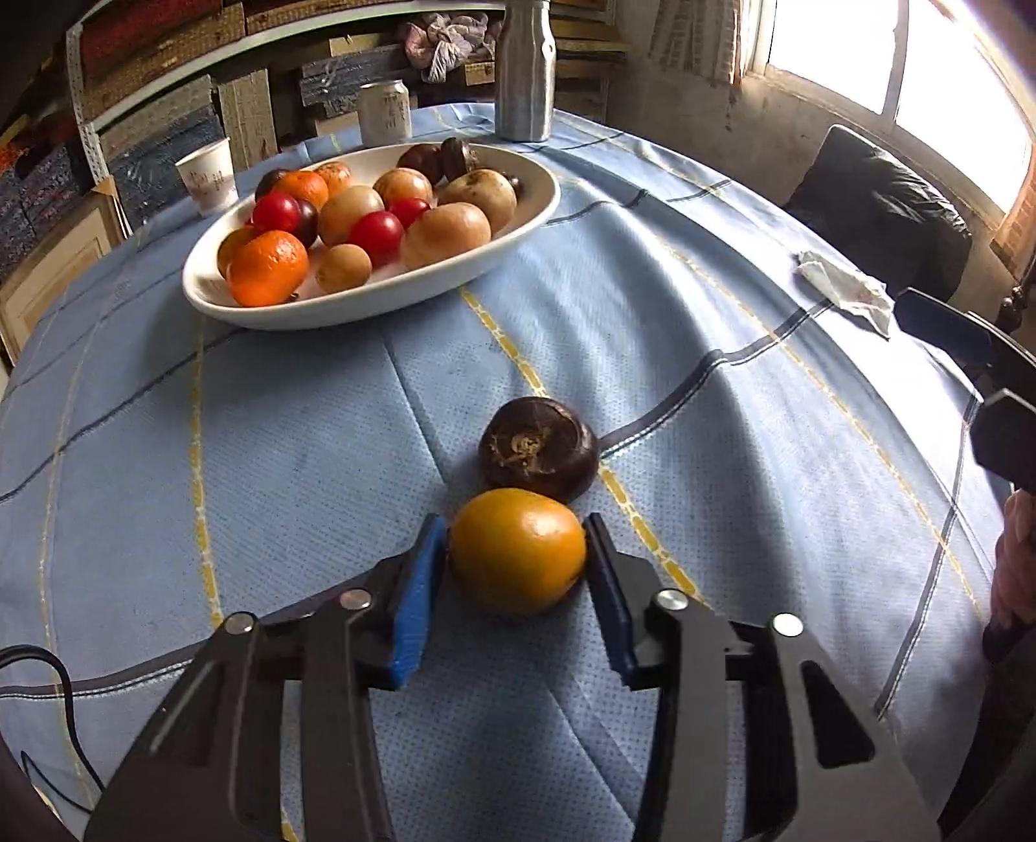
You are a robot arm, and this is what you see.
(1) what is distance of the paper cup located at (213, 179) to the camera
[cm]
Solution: 28.2 cm
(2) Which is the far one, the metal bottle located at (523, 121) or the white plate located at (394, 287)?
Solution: the metal bottle
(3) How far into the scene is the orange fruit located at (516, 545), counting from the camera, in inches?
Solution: 3.7 in
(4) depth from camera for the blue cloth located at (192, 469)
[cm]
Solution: 13.6 cm
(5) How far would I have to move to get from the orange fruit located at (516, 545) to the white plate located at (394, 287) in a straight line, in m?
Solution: 0.113 m
